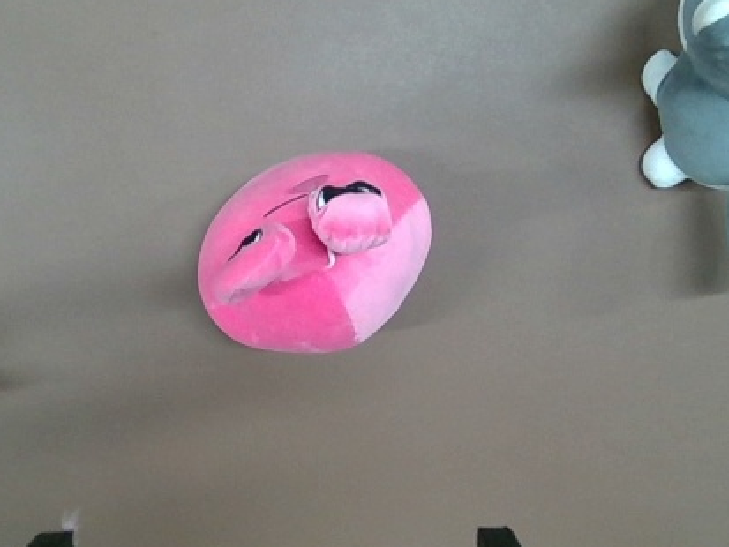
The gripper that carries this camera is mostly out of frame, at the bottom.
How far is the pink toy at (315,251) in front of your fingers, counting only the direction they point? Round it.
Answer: Around 29 cm forward.
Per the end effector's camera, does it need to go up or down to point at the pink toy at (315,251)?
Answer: Move up in the image.
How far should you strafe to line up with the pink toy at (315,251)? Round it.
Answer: It's 1 cm to the right.
